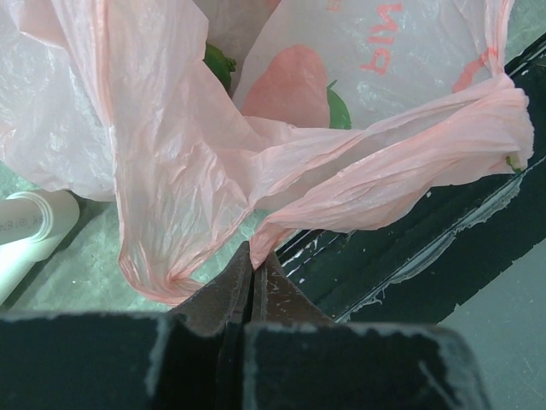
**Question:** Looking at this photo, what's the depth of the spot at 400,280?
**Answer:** About 28.5 centimetres from the camera.

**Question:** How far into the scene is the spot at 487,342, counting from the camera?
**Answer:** It's about 29.4 centimetres away.

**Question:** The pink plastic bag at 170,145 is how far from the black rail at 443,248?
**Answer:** It comes to 22.9 centimetres.

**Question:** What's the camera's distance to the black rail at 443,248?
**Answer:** 28.3 centimetres.

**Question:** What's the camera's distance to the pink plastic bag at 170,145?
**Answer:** I'd say 14.2 centimetres.

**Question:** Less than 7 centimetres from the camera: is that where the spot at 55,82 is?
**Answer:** No.

